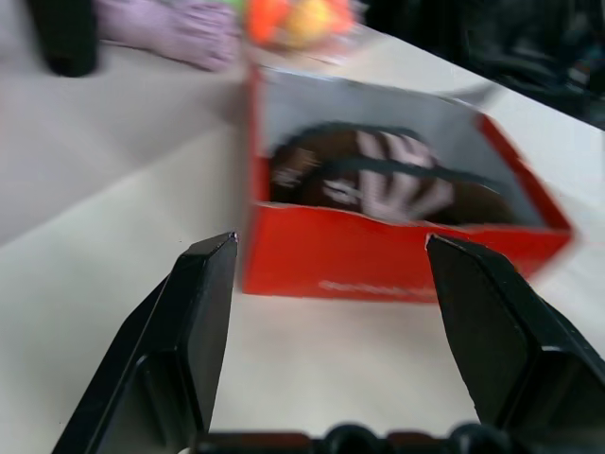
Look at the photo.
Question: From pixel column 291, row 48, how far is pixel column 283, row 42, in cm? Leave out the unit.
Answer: 1.4

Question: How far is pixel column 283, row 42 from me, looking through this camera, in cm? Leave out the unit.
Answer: 44.6

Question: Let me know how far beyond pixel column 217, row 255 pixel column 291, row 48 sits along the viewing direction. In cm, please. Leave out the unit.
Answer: 37.3

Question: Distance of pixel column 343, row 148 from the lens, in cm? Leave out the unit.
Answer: 24.3

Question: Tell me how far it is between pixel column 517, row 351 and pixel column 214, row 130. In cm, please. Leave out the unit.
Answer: 31.5

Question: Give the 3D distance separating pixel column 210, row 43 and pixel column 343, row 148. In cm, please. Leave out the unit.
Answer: 21.5

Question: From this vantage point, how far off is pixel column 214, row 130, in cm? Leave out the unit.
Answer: 33.6

